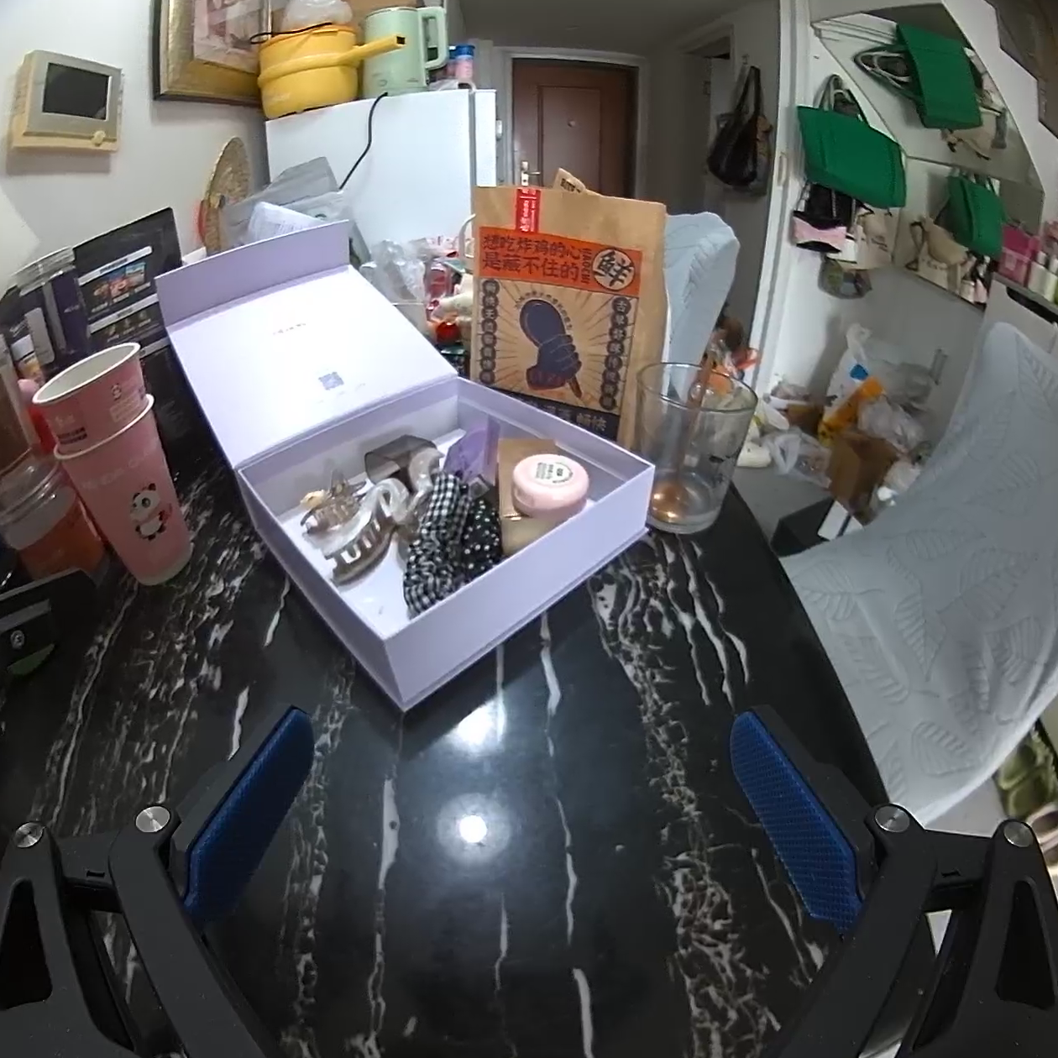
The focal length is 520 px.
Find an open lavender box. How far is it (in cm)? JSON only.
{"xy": [450, 646], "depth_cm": 27.5}
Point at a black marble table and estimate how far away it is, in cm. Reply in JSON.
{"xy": [534, 865], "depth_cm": 20.9}
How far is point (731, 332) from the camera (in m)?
1.985
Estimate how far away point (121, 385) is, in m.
0.247
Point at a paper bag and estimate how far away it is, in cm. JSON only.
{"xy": [568, 311], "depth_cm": 38.5}
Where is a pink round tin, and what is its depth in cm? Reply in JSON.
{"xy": [551, 484], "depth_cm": 31.8}
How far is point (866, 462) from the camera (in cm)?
146.1
